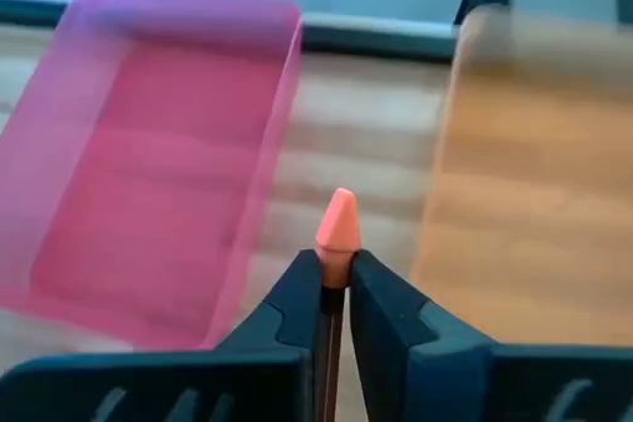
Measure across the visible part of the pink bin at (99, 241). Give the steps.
Real size ≈ 19.2 cm
Opposite edges: (12, 118), (267, 189)
Apparent size = √((267 − 12)² + (189 − 118)²) = 265 px
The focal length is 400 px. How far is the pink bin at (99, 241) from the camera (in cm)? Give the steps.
Distance = focal length × real size ÷ apparent size = 400 × 19.2 ÷ 265 = 29.0 cm
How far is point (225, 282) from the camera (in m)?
0.299
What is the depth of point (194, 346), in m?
0.286
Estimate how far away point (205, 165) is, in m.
0.337
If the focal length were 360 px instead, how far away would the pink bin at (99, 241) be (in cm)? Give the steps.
Distance = focal length × real size ÷ apparent size = 360 × 19.2 ÷ 265 = 26.1 cm
